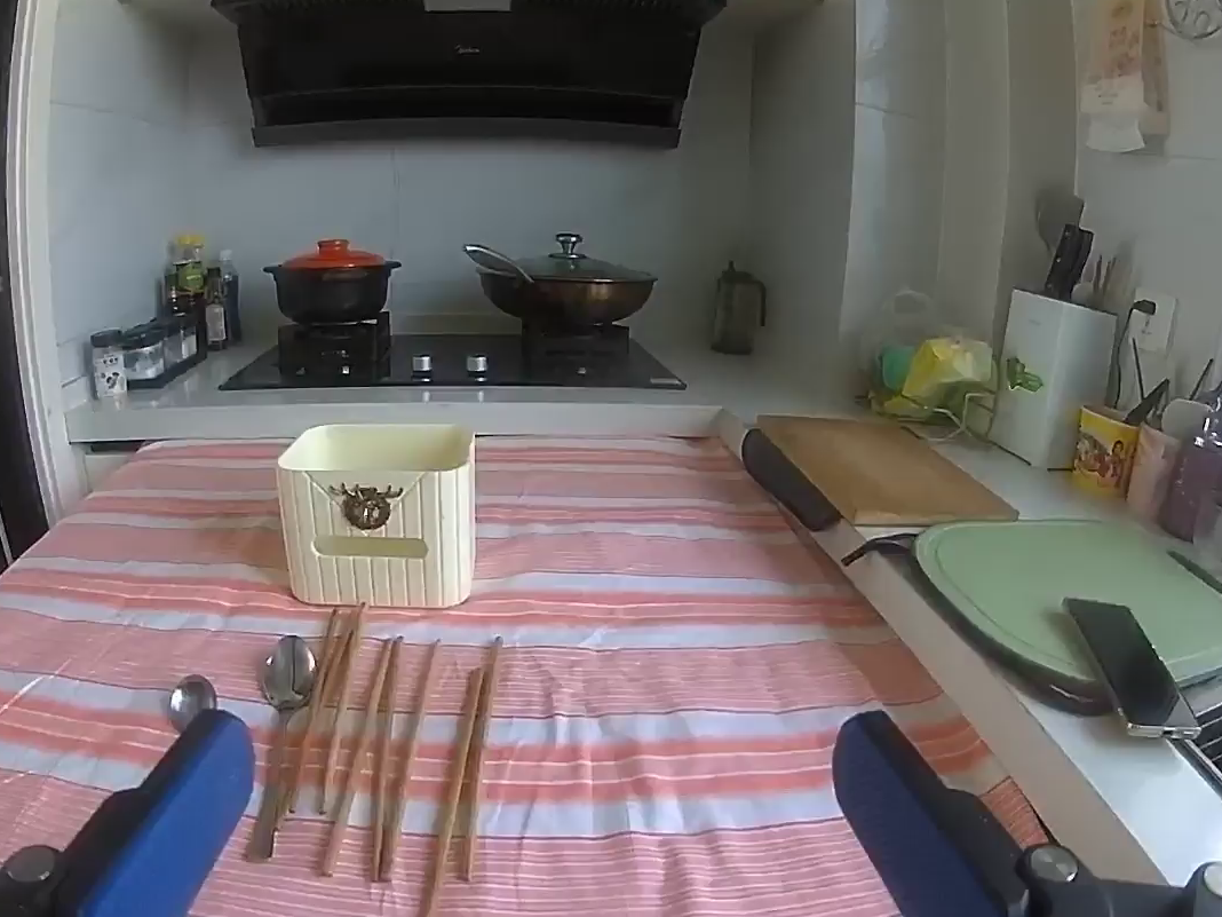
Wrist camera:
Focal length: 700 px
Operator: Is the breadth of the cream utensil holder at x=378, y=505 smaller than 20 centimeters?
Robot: Yes
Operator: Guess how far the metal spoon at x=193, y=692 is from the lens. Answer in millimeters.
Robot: Around 438 millimeters.
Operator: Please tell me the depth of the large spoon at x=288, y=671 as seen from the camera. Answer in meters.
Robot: Roughly 0.480 meters from the viewpoint.
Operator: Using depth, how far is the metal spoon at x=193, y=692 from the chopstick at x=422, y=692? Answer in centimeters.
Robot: They're about 16.6 centimeters apart.
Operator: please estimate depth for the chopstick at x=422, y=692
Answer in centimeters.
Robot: Somewhere near 49.0 centimeters.
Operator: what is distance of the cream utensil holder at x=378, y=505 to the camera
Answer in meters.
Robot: The depth is 0.553 meters.
